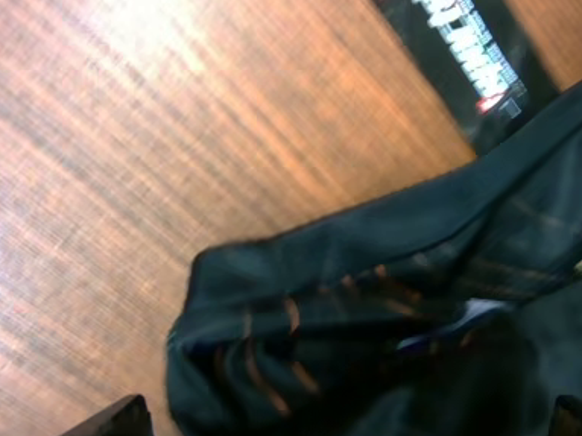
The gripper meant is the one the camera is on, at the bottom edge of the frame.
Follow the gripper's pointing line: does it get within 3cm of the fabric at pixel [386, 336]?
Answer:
Yes.
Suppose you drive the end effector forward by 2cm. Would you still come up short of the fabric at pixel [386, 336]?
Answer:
Yes.
